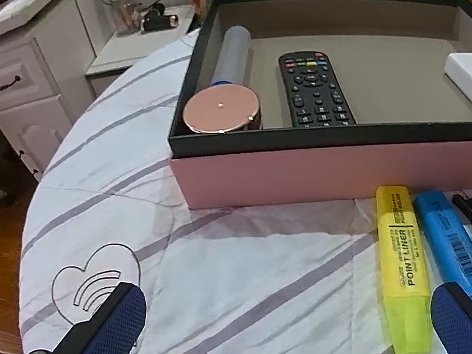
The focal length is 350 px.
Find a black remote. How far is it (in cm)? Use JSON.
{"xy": [316, 104], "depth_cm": 24.2}
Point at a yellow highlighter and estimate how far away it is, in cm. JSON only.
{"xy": [404, 273], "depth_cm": 16.7}
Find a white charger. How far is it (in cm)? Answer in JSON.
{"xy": [469, 70], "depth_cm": 26.1}
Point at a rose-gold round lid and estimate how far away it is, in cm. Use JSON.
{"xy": [220, 109], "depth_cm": 18.8}
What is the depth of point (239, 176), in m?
0.192
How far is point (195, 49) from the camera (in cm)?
23.1
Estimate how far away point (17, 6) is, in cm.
58.0
